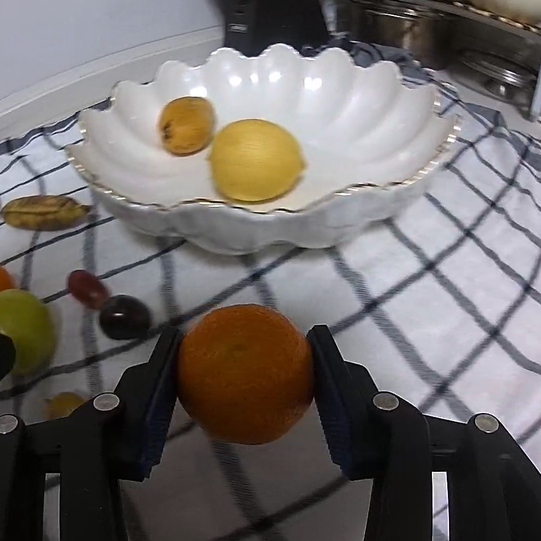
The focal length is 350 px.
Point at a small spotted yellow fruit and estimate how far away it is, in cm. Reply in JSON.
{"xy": [187, 118], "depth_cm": 28.1}
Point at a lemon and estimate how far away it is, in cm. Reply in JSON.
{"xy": [256, 159], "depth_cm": 21.4}
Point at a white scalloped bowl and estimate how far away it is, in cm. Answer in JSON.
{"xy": [374, 136], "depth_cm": 28.5}
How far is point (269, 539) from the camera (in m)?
0.106
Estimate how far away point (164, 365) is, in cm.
9.2
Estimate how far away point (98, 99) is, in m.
0.462
